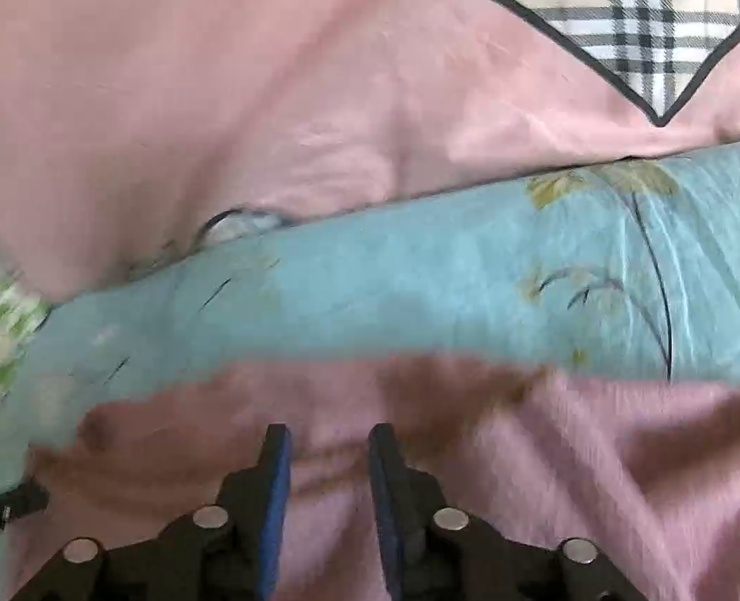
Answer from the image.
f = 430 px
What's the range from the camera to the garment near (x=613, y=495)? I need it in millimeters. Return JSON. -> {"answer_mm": 107}
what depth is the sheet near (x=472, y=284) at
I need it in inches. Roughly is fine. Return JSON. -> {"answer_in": 7}
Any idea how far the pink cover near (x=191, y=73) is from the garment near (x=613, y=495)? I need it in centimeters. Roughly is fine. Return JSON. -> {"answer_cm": 24}
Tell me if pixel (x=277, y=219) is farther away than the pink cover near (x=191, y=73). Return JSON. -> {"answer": true}
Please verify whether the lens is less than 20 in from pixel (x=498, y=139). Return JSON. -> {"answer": true}
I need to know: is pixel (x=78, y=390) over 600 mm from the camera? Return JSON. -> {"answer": false}
